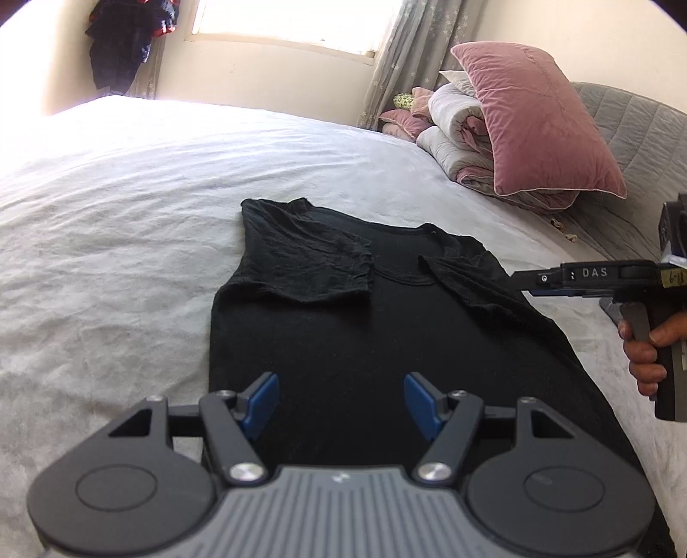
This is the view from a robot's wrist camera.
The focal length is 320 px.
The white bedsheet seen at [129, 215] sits 0.29 m from the camera.
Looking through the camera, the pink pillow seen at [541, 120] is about 0.61 m away.
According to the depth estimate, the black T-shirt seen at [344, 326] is 0.24 m from the camera.
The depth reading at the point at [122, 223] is 0.27 m.
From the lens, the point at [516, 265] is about 0.45 m away.
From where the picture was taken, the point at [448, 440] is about 0.07 m away.
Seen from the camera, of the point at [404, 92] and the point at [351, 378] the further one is the point at [404, 92].
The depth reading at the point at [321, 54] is 1.79 m.
